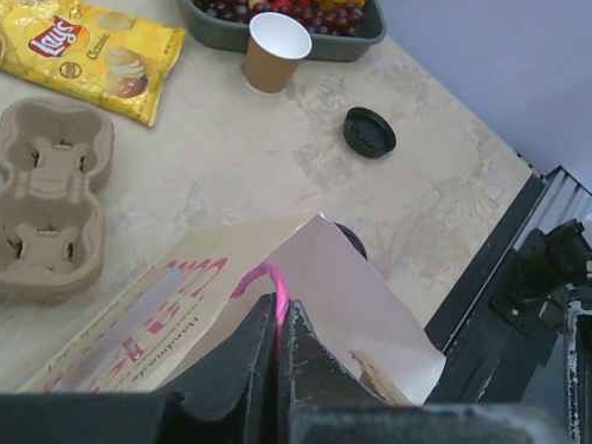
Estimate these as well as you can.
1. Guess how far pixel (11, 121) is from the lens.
approx. 46.7 centimeters
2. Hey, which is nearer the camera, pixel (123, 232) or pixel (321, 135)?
pixel (123, 232)
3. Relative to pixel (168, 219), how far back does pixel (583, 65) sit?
approx. 20.5 centimeters
